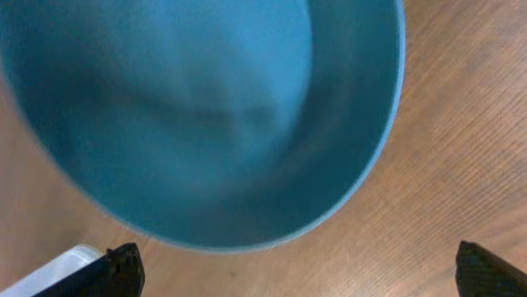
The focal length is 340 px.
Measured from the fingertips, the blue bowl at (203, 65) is 142 millimetres away.
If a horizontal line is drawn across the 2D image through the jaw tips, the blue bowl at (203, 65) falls above it.
